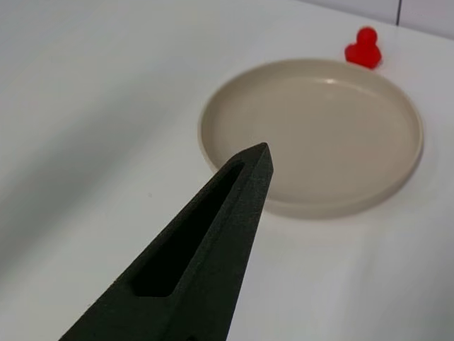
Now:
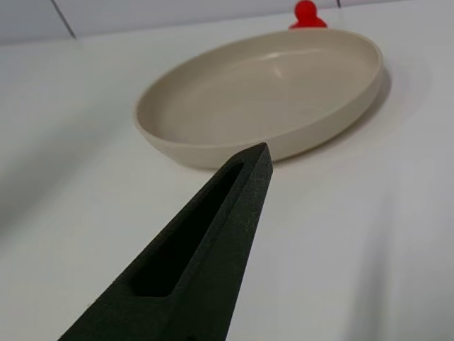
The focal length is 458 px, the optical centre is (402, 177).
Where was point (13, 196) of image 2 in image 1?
[82, 163]
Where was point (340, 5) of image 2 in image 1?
[398, 23]
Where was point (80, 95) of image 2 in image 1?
[144, 49]
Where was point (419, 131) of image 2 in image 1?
[431, 221]
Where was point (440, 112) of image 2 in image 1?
[453, 205]
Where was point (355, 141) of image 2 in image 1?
[377, 211]
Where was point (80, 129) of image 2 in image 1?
[142, 97]
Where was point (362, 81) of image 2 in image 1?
[398, 145]
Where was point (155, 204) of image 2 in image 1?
hidden
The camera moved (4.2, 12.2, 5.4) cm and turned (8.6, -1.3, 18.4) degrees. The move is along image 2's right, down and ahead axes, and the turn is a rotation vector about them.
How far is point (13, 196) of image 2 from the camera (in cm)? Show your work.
Match in image 1: (82, 163)
Lens distortion: small
With the camera's turn undone = (82, 163) rotated by (-8.6, 1.3, -18.4) degrees = (113, 332)
Shift in y = 332 − 196 = 136 px
Pixels from centre = 332 − 177 = 155 px
Depth = (focal length × move down − pixels from centre × move ahead) / shift = (458 × 12.2 − 155 × 5.4) / 136 = (5587.6 − 837) / 136 = 4750.6 / 136 = 34.9 cm
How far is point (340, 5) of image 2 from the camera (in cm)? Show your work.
Match in image 1: (398, 23)
Lens distortion: small
With the camera's turn undone = (398, 23) rotated by (-8.6, 1.3, -18.4) degrees = (372, 102)
Shift in y = 102 − 5 = 97 px
Pixels from centre = 102 − 177 = -75 px
Depth = (focal length × move down − pixels from centre × move ahead) / shift = (458 × 12.2 − (-75) × 5.4) / 97 = (5587.6 − (-405)) / 97 = 5992.6 / 97 = 61.8 cm
